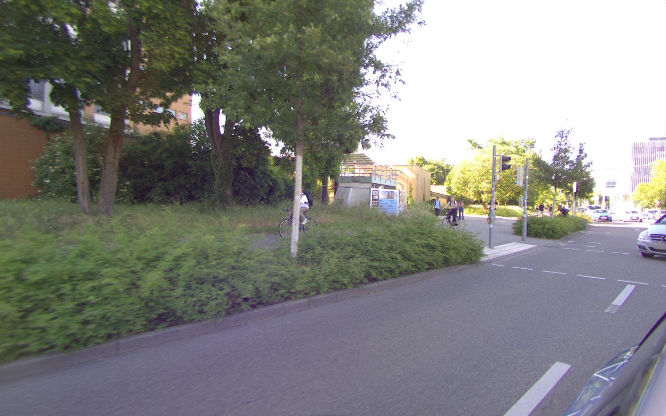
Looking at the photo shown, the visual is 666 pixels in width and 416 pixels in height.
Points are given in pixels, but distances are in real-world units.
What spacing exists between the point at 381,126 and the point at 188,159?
55.8ft

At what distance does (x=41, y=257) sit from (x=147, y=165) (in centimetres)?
2009

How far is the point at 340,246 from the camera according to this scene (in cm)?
632

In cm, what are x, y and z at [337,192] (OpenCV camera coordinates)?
(61, -77, 2339)

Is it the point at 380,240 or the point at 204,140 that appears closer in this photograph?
the point at 380,240

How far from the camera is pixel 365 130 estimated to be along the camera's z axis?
20.4 feet

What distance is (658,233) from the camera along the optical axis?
10418 mm

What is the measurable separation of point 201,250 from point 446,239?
5.72 meters

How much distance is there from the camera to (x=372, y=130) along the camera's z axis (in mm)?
5857

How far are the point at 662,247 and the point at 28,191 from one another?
1056 inches

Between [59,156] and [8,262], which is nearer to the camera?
[8,262]

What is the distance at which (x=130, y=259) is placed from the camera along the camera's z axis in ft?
13.8

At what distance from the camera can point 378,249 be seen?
263 inches

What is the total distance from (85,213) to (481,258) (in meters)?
12.7

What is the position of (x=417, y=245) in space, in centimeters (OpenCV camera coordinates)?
(187, 83, 722)

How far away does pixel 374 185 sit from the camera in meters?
22.9

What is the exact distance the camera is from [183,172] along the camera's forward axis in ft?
72.8

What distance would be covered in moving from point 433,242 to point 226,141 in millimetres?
8183

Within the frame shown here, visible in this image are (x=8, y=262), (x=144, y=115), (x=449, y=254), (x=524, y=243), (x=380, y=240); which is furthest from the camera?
(x=524, y=243)

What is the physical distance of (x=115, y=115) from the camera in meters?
10.6

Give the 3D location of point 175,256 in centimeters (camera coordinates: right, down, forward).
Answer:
(-194, 64, 435)

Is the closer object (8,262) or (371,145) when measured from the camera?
(8,262)

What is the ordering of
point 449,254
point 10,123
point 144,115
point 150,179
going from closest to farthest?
point 449,254, point 144,115, point 10,123, point 150,179
